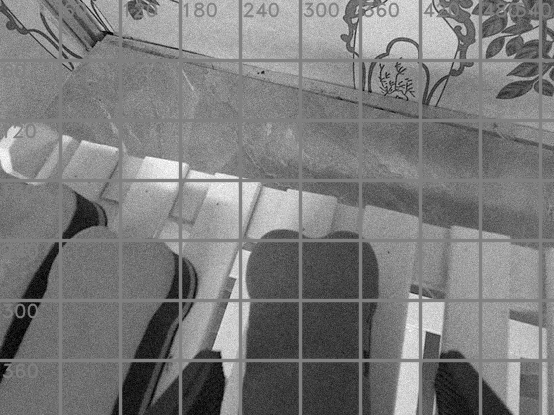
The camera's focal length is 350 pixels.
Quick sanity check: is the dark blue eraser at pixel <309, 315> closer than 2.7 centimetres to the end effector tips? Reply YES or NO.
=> YES.
